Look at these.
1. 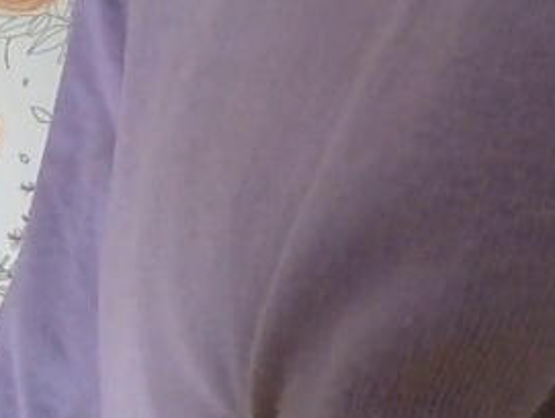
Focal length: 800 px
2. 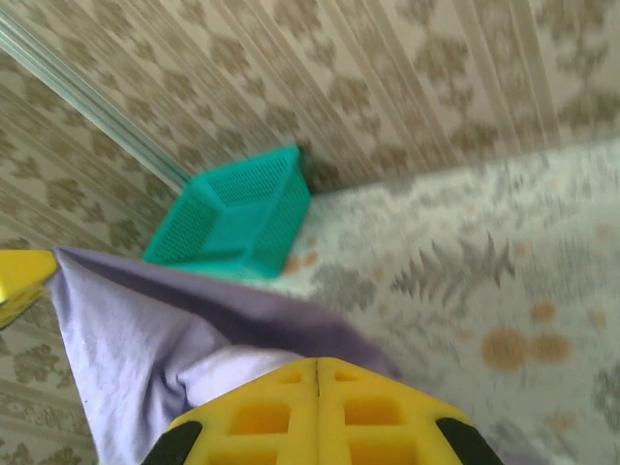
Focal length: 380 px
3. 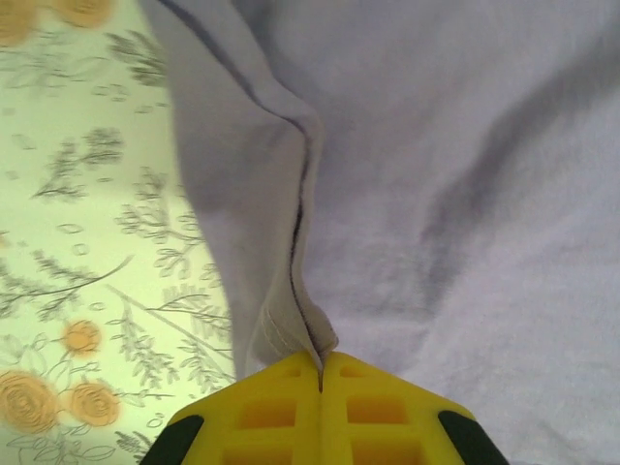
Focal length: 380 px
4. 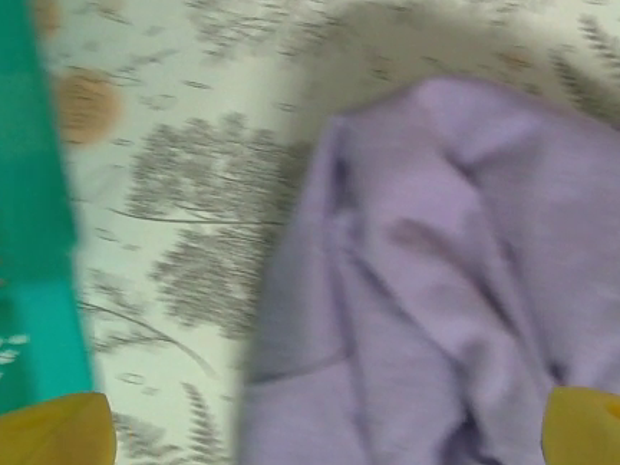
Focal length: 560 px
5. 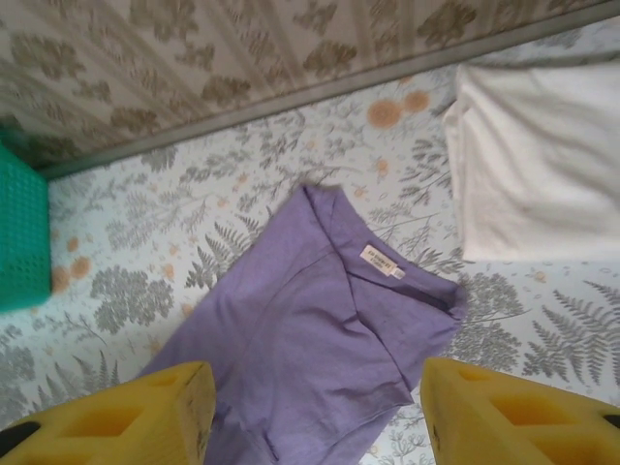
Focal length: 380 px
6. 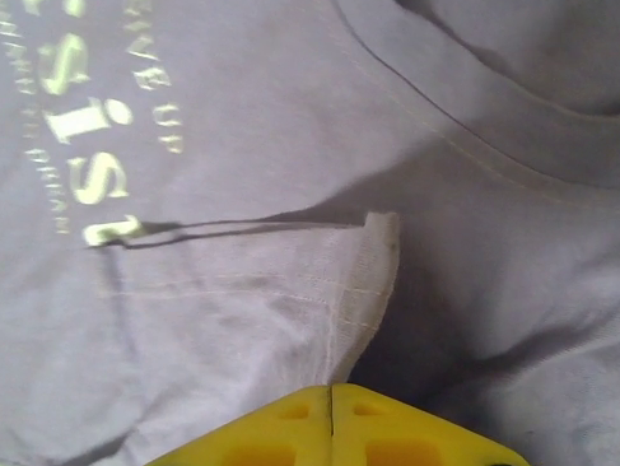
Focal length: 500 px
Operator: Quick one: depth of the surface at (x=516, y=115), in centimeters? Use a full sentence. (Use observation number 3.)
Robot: Looking through the camera, the surface at (x=516, y=115) is about 15.6 cm away.
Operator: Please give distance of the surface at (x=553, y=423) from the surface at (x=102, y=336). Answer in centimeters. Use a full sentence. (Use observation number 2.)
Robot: The straight-line distance between the surface at (x=553, y=423) and the surface at (x=102, y=336) is 37.2 cm.
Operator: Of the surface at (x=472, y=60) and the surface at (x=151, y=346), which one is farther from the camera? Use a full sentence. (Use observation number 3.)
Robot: Between the surface at (x=151, y=346) and the surface at (x=472, y=60), the more distant from the lens is the surface at (x=151, y=346).
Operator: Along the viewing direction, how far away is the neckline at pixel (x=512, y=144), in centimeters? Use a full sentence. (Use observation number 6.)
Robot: Looking through the camera, the neckline at pixel (x=512, y=144) is about 13.0 cm away.
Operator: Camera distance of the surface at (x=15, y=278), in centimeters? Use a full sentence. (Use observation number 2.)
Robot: From where the picture was taken, the surface at (x=15, y=278) is about 23.3 cm away.
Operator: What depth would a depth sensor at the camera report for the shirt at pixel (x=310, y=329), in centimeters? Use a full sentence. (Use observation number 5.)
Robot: Relative to the camera, the shirt at pixel (x=310, y=329) sits at a depth of 42.7 cm.
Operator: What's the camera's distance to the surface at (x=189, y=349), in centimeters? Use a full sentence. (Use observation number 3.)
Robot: Relative to the camera, the surface at (x=189, y=349) sits at a depth of 19.2 cm.
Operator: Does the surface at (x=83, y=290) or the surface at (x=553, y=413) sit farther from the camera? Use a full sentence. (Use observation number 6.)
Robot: Comparing the surface at (x=83, y=290) with the surface at (x=553, y=413), the object at greater depth is the surface at (x=83, y=290).
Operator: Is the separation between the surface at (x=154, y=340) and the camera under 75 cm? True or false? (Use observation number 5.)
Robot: true
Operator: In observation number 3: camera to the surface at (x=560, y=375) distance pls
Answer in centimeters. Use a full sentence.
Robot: Along the camera's viewing axis, the surface at (x=560, y=375) is 17.7 cm out.
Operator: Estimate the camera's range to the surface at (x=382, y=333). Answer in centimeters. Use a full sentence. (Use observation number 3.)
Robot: Along the camera's viewing axis, the surface at (x=382, y=333) is 17.7 cm out.
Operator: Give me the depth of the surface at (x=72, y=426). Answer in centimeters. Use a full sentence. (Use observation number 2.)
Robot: The camera is separated from the surface at (x=72, y=426) by 69.8 cm.
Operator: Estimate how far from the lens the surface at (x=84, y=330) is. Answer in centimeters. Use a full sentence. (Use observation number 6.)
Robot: The surface at (x=84, y=330) has a depth from the camera of 25.5 cm.
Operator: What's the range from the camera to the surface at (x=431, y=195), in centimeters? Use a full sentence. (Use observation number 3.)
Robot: The surface at (x=431, y=195) has a depth from the camera of 16.7 cm.
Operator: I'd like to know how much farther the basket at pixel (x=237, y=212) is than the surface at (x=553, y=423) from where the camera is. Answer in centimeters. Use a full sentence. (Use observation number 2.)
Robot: Along the depth axis, the basket at pixel (x=237, y=212) lies beyond the surface at (x=553, y=423) by 55.0 cm.
